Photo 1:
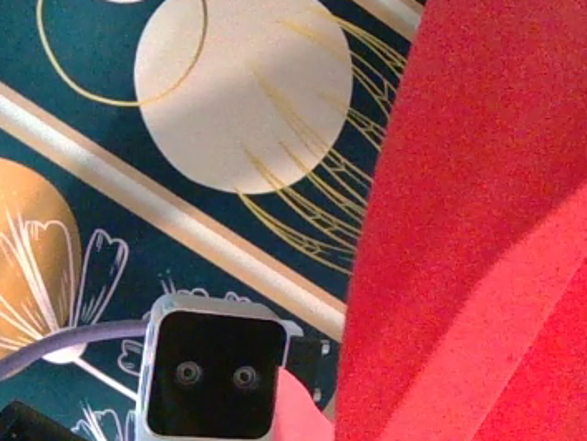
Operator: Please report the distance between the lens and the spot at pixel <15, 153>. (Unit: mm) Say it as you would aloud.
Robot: Seven hundred forty-two millimetres
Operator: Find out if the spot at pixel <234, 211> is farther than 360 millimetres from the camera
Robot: Yes
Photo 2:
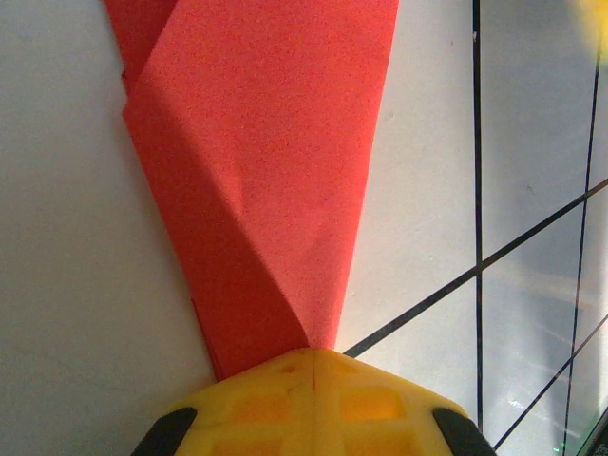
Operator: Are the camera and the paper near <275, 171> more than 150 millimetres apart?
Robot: No
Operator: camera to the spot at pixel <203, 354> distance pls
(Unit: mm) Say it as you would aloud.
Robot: Seventy-eight millimetres
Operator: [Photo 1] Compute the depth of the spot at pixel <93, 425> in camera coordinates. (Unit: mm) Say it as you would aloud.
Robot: Seven hundred ten millimetres
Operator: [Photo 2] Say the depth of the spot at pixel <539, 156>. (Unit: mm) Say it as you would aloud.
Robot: One hundred fifty-one millimetres
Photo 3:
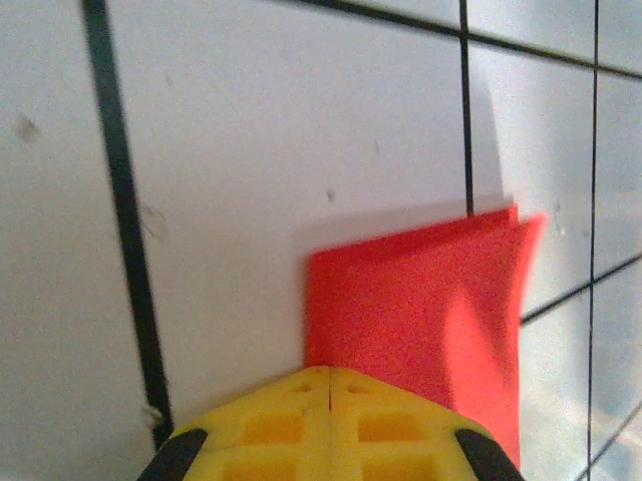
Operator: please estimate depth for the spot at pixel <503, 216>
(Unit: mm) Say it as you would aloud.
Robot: One hundred thirty-seven millimetres
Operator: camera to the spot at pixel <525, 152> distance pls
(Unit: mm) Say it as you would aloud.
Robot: One hundred forty-four millimetres
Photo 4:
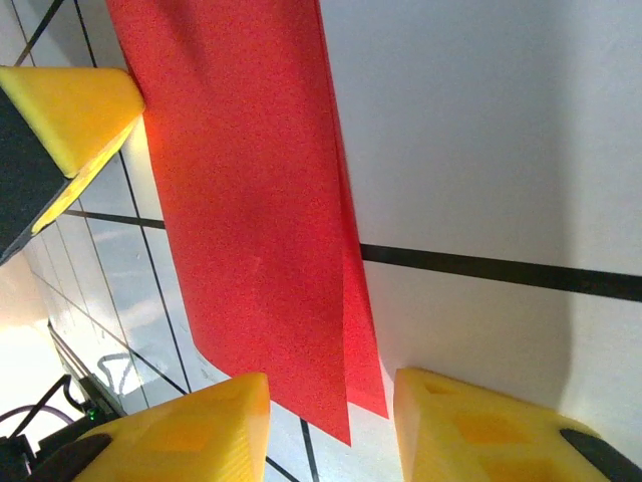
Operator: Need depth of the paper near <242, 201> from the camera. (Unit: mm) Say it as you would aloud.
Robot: One hundred seventeen millimetres
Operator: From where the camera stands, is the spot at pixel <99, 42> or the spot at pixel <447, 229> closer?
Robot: The spot at pixel <447, 229>
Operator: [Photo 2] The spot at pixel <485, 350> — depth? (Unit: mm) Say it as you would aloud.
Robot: One hundred fifty-three millimetres
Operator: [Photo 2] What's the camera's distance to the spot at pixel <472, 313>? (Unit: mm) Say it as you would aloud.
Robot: One hundred forty-one millimetres
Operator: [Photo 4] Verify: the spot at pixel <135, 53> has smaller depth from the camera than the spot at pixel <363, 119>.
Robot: No
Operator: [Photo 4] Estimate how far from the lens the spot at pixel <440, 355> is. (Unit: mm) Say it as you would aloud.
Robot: Eighty-three millimetres
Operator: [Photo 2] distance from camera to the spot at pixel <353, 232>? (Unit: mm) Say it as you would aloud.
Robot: Ninety-two millimetres
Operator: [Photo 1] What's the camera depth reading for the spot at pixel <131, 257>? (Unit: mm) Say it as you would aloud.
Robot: Seven hundred fifty millimetres
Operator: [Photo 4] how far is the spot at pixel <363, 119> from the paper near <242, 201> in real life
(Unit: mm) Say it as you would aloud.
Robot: Fifty-one millimetres
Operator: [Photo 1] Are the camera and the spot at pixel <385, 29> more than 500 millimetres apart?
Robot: Yes
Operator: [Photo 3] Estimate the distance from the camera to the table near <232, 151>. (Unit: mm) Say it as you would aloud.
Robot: Seventy-eight millimetres
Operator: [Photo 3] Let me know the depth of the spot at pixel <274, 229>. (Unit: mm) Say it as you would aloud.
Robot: Eighty-five millimetres
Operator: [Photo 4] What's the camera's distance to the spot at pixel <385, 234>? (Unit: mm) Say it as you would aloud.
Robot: Eighty-three millimetres
